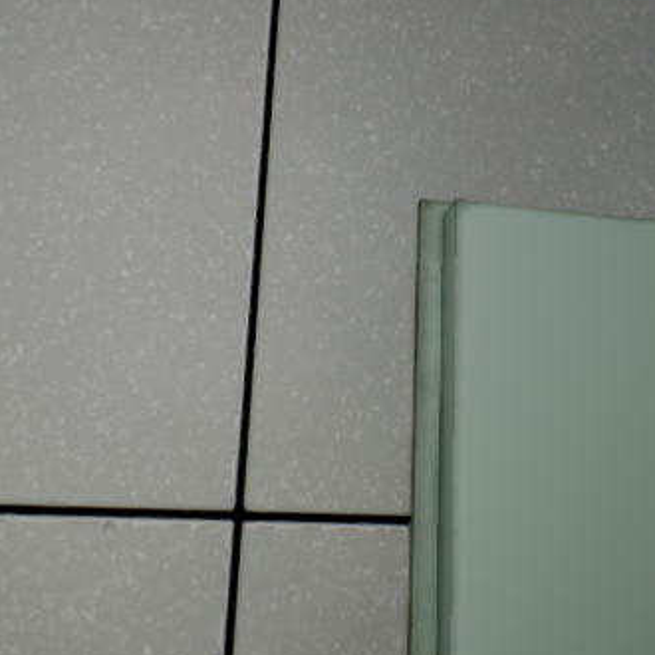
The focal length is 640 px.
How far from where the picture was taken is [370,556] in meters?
1.01

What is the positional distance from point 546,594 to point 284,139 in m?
0.81

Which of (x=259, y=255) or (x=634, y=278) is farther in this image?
(x=259, y=255)

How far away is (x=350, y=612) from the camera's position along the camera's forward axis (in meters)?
1.00

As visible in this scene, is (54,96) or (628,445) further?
(54,96)

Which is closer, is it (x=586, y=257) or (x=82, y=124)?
(x=586, y=257)

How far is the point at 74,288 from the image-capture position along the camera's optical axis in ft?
3.47

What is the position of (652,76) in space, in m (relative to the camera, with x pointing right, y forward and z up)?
(0.62, 1.15, 0.48)

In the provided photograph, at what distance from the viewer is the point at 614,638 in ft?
2.58

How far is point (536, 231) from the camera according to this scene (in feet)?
2.79

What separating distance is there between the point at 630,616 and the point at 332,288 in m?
0.63

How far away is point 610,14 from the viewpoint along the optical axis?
1168 millimetres

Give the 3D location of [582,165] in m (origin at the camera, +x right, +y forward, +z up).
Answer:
(0.47, 1.12, 0.30)

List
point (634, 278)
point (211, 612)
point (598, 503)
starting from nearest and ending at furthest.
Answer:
point (598, 503), point (634, 278), point (211, 612)

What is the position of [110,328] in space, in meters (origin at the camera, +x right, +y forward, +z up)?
(-0.35, 1.05, 0.00)

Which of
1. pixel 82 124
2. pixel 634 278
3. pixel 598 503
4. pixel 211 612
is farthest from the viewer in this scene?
pixel 82 124

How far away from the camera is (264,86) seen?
3.67ft

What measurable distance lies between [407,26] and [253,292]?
575 millimetres

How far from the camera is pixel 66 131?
1.09 meters

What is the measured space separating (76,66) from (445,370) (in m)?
0.83

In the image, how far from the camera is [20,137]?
3.58 feet

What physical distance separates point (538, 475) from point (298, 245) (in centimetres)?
53

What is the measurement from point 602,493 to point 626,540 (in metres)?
0.07
